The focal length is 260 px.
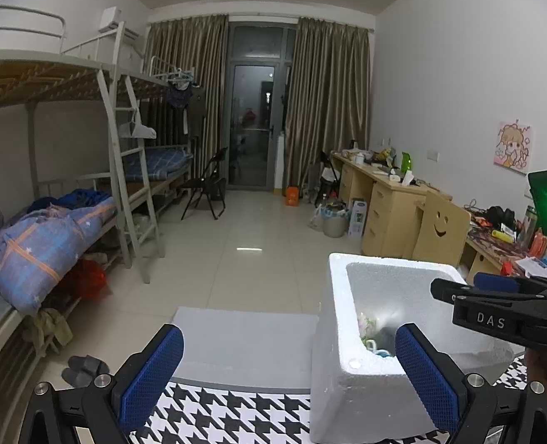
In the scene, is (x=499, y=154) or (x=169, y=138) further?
(x=169, y=138)

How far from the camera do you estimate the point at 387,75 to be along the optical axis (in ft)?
8.72

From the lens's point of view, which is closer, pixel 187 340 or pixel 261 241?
pixel 187 340

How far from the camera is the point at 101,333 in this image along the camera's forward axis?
1.10m

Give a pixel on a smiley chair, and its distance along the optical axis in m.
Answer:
[441, 228], 1.019 m

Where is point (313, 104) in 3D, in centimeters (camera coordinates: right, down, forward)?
(52.2, -163.8, 325.8)

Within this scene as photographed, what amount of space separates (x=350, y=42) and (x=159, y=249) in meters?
3.58

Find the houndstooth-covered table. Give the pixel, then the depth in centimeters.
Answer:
(245,423), 22.5 centimeters

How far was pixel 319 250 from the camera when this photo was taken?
87.16 inches

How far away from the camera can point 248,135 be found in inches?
141.34

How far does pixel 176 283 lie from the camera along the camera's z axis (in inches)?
64.60

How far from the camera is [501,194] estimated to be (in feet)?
3.62

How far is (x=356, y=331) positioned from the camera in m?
0.18

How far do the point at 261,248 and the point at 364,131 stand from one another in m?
2.34

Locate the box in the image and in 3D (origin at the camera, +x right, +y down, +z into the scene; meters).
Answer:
(345, 361), at (0.048, 0.093, 0.149)

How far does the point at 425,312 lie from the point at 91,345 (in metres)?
1.49

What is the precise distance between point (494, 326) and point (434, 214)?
1.19 metres

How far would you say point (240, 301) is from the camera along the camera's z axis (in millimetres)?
1535

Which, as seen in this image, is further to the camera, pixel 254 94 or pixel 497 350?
pixel 254 94

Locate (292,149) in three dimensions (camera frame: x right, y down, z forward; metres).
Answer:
(0.251, -1.001, 3.444)
